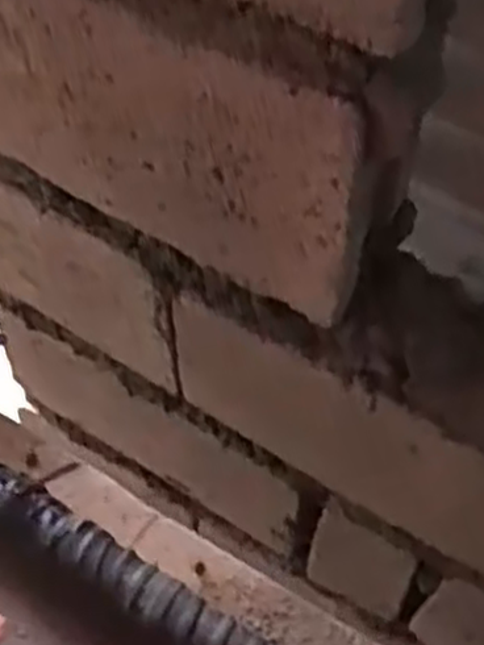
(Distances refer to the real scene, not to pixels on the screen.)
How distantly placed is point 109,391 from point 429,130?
0.41 meters

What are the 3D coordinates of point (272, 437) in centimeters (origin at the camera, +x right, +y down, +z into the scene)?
(2.7, 10.2, 86.5)

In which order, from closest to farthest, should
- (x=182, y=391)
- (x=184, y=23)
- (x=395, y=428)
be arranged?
(x=184, y=23), (x=395, y=428), (x=182, y=391)

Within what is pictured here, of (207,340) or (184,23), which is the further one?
(207,340)

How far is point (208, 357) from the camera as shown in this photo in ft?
2.70

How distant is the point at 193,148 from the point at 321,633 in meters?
0.33

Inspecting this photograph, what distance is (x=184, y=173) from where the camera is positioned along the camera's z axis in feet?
2.17

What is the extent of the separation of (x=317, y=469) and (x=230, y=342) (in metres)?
0.15

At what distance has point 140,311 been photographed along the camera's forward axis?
0.83m

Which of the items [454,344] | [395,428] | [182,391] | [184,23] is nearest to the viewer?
[184,23]

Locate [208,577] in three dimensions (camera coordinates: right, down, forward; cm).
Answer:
(-1.6, 11.8, 44.7)

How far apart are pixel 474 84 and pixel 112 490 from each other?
405 millimetres

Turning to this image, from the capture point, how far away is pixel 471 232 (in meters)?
0.84

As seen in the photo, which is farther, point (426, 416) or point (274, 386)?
point (274, 386)

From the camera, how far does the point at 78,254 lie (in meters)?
0.83

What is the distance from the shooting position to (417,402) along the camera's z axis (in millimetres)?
688

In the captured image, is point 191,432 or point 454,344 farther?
point 191,432

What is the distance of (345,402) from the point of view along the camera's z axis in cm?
74.2

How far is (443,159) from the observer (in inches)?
30.82

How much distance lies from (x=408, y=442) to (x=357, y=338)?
101 mm

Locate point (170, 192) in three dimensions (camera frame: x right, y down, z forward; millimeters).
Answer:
(-48, -85, 682)

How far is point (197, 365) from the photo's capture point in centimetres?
84.7

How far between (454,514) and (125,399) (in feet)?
1.18
